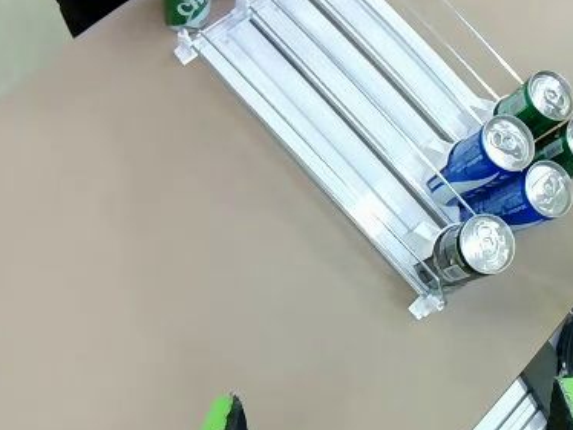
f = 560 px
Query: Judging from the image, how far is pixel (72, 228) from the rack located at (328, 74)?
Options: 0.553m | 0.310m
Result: 0.310m
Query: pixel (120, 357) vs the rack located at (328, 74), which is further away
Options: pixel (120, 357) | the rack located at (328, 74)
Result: the rack located at (328, 74)
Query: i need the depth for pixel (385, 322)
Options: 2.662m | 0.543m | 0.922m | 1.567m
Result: 0.543m
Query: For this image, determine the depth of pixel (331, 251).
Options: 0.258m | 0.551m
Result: 0.551m
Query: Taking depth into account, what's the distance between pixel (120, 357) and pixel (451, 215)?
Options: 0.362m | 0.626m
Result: 0.362m
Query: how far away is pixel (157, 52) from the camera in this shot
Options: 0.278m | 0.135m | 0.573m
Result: 0.573m
